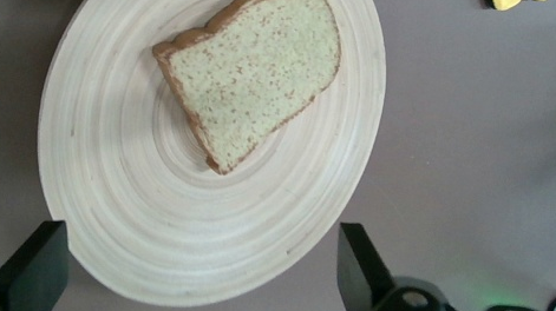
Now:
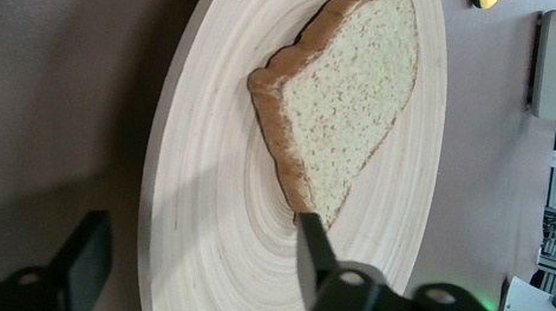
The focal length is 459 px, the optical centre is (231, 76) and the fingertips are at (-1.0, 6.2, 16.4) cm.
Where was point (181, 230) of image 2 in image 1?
[79, 139]
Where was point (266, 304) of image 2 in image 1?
[169, 214]
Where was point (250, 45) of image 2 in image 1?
[153, 25]
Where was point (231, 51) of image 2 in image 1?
[130, 27]
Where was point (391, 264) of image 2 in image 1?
[310, 218]
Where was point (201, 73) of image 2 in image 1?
[93, 39]
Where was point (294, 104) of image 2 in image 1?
[184, 70]
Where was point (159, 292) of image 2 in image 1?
[51, 172]
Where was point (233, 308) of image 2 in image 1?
[134, 206]
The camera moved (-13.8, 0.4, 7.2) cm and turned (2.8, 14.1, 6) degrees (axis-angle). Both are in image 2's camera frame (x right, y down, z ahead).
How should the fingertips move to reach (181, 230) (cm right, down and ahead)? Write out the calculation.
In image 1: (79, 139)
Lens distortion: small
With the camera's turn undone = (79, 139) rotated by (-2.8, -14.1, -6) degrees = (-52, 195)
Shift in x = -52 - 181 = -233 px
Pixels from centre = -52 - 231 = -283 px
Depth = (focal length · move right - pixels from centre · move ahead) / shift = (459 · (-13.8) - (-283) · 7.2) / (-233) = (-6334.2 - (-2037.6)) / (-233) = -4296.6 / (-233) = 18.4 cm
Right of the camera = (x - centre x) · depth / focal length = (181 - 231) · 18.4 / 459 = -2.0 cm
Down from the camera = (y - centre y) · depth / focal length = (230 - 76) · 18.4 / 459 = 6.2 cm
From the fingertips = (right, down, depth) - fingertips = (-2.0, 6.2, 18.4) - (-1.0, 6.2, 16.4) = (-1.0, 0.0, 2.0) cm
Would the fingertips close on that exact spot? no
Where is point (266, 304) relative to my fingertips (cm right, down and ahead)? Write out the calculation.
In image 1: (169, 214)
Lens distortion: small
With the camera's turn undone = (169, 214) rotated by (-2.8, -14.1, -6) degrees = (63, 261)
Shift in x = 63 - 266 = -203 px
Pixels from centre = 63 - 231 = -168 px
Depth = (focal length · move right - pixels from centre · move ahead) / shift = (459 · (-13.8) - (-168) · 7.2) / (-203) = (-6334.2 - (-1209.6)) / (-203) = -5124.6 / (-203) = 25.2 cm
Right of the camera = (x - centre x) · depth / focal length = (266 - 231) · 25.2 / 459 = 1.9 cm
Down from the camera = (y - centre y) · depth / focal length = (304 - 76) · 25.2 / 459 = 12.5 cm
From the fingertips = (right, down, depth) - fingertips = (1.9, 12.5, 25.2) - (-1.0, 6.2, 16.4) = (2.9, 6.3, 8.8) cm
Would the fingertips close on that exact spot? no
